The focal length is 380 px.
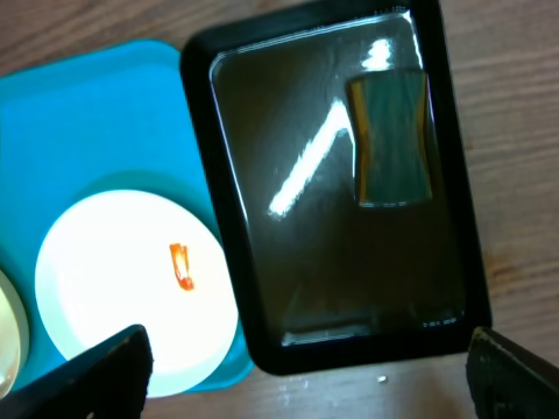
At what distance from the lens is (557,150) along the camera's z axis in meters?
0.274

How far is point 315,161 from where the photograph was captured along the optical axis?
310 millimetres

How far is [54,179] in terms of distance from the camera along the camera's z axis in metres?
0.360

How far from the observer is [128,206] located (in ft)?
1.113

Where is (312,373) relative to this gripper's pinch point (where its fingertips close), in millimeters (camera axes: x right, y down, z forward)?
(21, 99, 212)

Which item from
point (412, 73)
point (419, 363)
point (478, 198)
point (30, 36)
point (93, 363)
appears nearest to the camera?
point (93, 363)

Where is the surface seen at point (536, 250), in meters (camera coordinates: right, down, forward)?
(0.206, 0.033, 0.286)

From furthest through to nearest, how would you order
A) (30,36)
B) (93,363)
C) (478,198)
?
1. (30,36)
2. (478,198)
3. (93,363)

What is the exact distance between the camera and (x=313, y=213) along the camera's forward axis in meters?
0.315

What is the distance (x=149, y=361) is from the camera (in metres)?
0.099

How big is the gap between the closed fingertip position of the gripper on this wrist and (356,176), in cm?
22.1

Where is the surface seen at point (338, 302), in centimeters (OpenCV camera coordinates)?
(5.1, 7.9, 32.2)

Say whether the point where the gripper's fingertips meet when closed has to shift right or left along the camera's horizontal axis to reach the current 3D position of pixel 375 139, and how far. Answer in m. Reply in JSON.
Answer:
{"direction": "right", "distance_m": 0.064}

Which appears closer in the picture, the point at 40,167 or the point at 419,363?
the point at 419,363

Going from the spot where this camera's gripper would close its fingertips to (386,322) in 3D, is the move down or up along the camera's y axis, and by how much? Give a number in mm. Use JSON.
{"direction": "down", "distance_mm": 63}

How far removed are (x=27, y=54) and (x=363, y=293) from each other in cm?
36.5

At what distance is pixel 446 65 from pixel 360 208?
123 mm

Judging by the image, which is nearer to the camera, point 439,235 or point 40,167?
point 439,235

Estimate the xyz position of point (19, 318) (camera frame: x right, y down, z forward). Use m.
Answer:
(-0.242, 0.102, 0.370)

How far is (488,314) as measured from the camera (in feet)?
0.912

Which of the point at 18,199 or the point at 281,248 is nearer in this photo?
the point at 281,248

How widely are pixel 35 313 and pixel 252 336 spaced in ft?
0.740

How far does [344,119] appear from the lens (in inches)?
11.83

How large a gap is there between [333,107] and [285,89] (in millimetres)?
42

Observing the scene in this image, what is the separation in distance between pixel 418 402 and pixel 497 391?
289 millimetres

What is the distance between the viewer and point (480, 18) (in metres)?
0.275

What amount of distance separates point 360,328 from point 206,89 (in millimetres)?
239
